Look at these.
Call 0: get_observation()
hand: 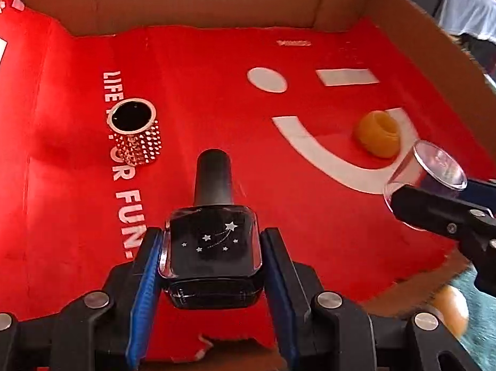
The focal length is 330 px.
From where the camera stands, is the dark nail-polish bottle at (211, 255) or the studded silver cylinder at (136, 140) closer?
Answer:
The dark nail-polish bottle
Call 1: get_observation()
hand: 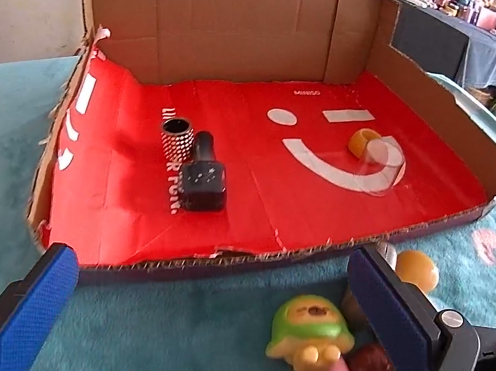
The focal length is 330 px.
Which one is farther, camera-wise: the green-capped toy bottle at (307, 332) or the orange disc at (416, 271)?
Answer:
The orange disc
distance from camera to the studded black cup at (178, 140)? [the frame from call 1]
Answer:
26.2 cm
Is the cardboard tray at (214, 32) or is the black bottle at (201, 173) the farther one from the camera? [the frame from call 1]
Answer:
The cardboard tray
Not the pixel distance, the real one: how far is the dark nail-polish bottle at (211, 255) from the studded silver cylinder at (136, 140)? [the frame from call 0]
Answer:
8.3 cm
